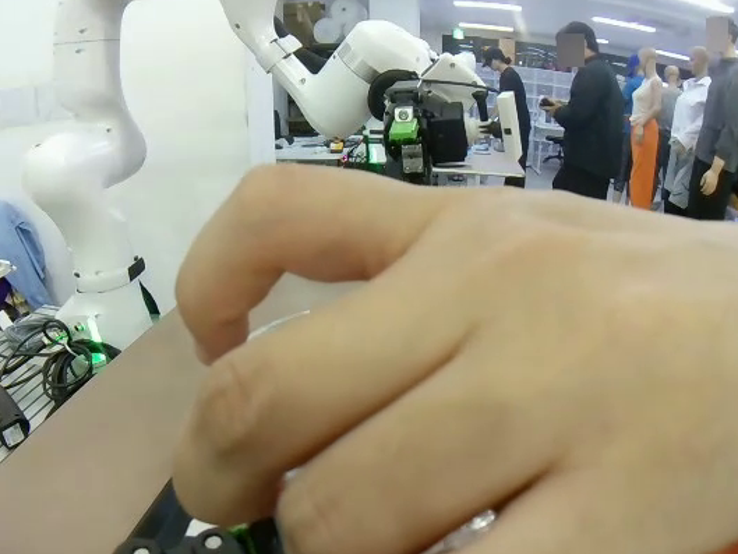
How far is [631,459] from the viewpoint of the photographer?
63 mm

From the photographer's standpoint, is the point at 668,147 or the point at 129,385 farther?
the point at 668,147

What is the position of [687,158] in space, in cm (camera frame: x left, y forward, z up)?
(-200.2, 271.6, 76.6)

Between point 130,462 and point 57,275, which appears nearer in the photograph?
point 130,462

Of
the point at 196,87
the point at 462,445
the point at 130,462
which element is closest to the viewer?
the point at 462,445

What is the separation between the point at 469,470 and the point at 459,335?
0.02 meters

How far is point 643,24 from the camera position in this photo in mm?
4350

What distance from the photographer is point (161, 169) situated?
1.81 m

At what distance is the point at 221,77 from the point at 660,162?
3.17 m

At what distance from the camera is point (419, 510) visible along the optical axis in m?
0.07

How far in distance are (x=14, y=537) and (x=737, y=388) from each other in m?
0.47

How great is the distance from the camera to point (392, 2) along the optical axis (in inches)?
191.25

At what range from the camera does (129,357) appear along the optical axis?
584 millimetres

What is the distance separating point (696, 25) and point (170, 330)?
5.57 meters

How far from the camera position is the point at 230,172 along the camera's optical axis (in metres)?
1.80

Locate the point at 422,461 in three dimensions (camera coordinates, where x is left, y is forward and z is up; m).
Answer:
(-0.008, 0.072, -0.027)

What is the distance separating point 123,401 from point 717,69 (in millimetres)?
2990

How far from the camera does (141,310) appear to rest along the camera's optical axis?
0.84 m

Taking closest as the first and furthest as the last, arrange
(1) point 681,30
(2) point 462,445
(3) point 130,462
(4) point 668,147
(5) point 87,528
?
(2) point 462,445, (5) point 87,528, (3) point 130,462, (4) point 668,147, (1) point 681,30

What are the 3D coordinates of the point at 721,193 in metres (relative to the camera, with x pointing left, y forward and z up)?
(-1.969, 2.338, 0.490)

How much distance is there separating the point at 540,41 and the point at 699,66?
8.573 feet

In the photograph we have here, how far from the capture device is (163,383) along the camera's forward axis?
0.53m

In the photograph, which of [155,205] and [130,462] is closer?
[130,462]
